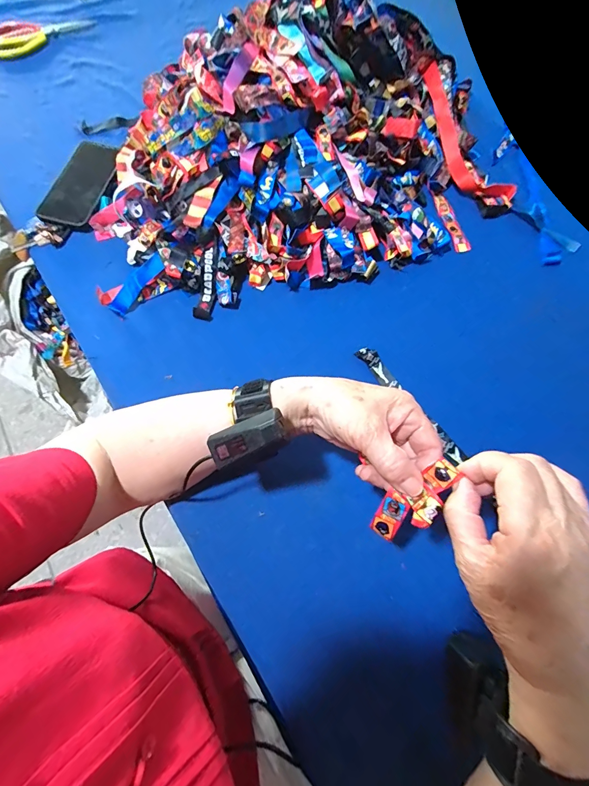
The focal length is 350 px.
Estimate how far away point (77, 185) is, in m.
0.52
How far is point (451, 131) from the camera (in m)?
0.52
